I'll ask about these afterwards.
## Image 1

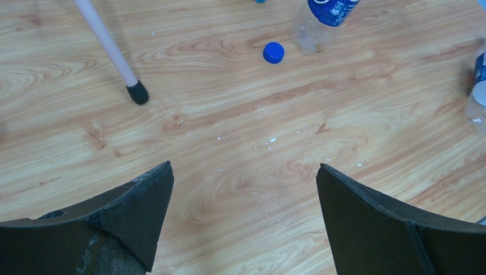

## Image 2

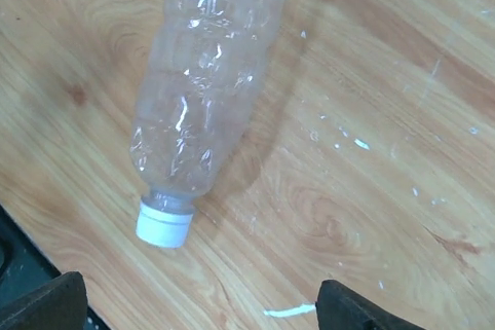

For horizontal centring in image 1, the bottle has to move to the left.
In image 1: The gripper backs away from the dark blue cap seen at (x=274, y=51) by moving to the left.
